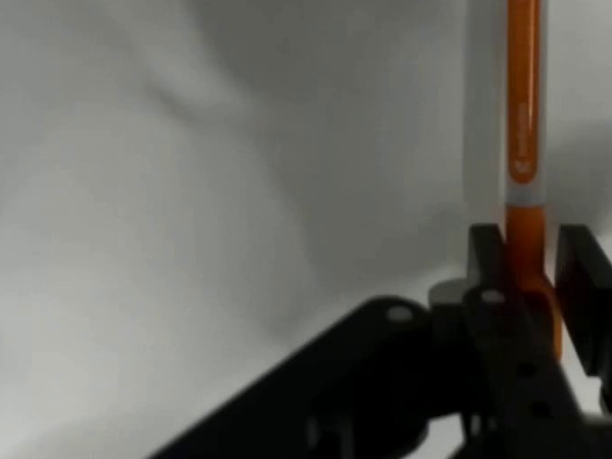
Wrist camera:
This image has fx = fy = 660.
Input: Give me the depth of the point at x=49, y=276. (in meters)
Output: 0.204 meters
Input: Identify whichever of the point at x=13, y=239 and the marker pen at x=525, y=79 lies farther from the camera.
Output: The point at x=13, y=239
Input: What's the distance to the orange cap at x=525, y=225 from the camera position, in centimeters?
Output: 15.7 centimeters
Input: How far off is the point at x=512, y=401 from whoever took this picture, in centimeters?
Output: 8.8 centimeters
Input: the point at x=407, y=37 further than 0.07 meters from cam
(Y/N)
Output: Y
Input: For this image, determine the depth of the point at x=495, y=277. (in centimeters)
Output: 13.4 centimeters
